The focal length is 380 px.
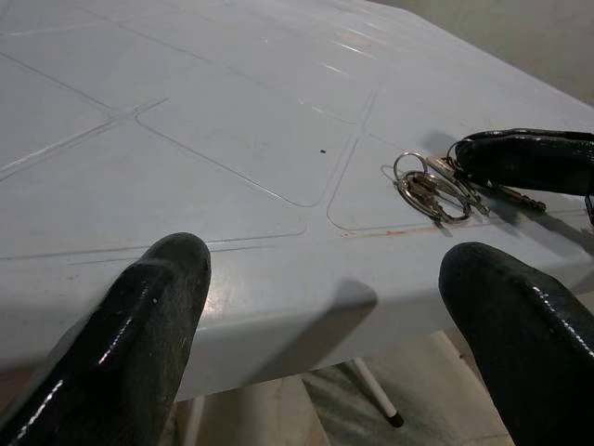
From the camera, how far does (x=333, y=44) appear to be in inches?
16.71

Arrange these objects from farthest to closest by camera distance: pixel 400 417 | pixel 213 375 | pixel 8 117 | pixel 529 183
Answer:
pixel 400 417, pixel 529 183, pixel 8 117, pixel 213 375

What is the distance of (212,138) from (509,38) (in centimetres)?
97.4

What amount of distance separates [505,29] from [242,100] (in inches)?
36.51

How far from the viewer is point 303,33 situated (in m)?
0.431

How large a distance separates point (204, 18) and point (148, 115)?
9.45 inches

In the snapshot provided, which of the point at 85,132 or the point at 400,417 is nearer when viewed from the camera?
the point at 85,132

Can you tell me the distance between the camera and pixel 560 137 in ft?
0.673

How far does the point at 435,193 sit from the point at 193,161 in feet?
0.426

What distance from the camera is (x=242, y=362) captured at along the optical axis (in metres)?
0.125

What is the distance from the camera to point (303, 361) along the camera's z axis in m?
0.144

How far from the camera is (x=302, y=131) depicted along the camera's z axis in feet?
0.746

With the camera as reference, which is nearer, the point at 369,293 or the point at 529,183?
the point at 369,293

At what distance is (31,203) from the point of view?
126 millimetres

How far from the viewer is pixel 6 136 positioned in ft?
0.495

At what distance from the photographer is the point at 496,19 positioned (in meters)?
0.908

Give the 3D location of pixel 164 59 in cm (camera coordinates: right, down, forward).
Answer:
(-9.6, -11.3, 26.3)

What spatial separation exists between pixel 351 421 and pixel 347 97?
76.2 centimetres

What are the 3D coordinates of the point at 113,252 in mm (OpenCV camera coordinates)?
(-60, 10, 119)

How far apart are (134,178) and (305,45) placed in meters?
0.297

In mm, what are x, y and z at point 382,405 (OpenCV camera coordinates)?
(183, 413, 832)

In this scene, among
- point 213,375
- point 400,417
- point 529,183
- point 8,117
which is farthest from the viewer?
point 400,417

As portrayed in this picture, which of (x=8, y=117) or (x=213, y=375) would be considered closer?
(x=213, y=375)
